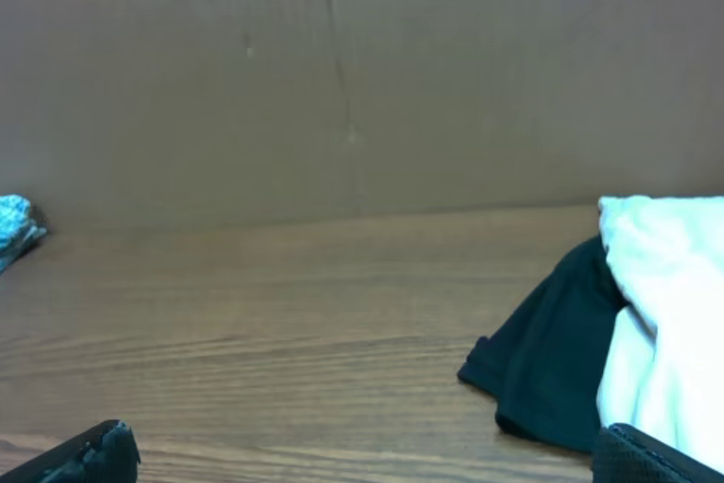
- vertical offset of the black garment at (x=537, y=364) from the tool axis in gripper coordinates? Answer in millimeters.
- The gripper should go 127 mm down.
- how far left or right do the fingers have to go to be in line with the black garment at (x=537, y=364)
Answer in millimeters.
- Around 118 mm to the right.
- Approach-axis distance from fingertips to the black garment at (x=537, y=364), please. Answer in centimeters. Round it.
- Still 21 cm.
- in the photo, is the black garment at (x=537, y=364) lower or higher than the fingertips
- In the photo, the black garment at (x=537, y=364) appears higher than the fingertips.
